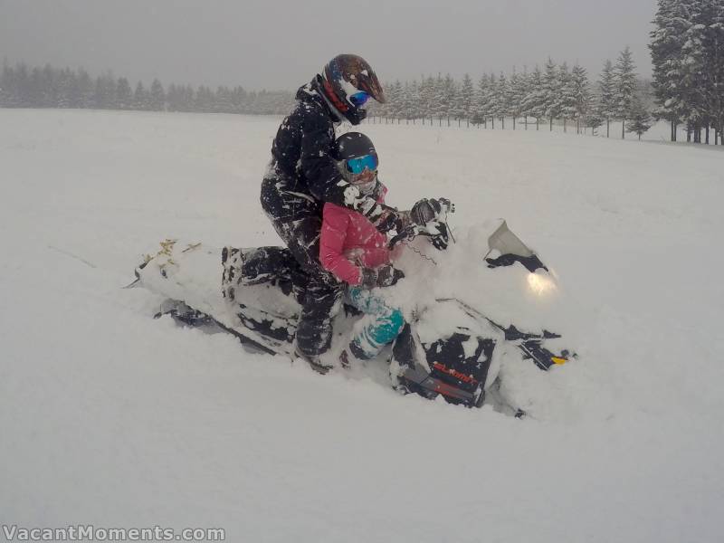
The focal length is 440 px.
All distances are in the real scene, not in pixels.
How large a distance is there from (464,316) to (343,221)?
3.69 ft

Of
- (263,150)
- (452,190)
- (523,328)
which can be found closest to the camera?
(523,328)

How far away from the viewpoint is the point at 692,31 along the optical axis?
31891mm

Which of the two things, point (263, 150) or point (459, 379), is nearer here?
point (459, 379)

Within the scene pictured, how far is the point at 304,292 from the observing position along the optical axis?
3.81 m

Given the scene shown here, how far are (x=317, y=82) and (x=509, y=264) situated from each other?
2013mm

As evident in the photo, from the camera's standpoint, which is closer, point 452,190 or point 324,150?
point 324,150

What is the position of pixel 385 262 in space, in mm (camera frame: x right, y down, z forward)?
(194, -70, 3584)

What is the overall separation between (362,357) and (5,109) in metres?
36.0

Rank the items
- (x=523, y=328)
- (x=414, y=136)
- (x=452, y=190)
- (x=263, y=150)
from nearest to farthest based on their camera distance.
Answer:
(x=523, y=328)
(x=452, y=190)
(x=263, y=150)
(x=414, y=136)

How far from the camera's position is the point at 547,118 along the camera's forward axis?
1914 inches

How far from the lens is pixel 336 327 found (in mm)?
3803

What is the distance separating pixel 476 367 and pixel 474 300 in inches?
18.9

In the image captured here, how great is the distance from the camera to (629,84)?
42.5 metres

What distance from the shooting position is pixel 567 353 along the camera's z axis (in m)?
3.12

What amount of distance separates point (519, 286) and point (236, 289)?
2.37 metres

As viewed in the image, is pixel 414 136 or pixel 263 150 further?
pixel 414 136

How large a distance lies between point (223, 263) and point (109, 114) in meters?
28.6

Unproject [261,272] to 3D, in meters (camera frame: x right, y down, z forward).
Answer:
(-0.86, 0.01, 3.79)

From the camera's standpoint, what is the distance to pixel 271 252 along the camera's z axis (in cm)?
386

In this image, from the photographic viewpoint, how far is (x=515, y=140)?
70.8ft

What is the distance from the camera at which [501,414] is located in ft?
10.3

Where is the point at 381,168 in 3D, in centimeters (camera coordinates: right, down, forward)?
(62, -328, 1413)
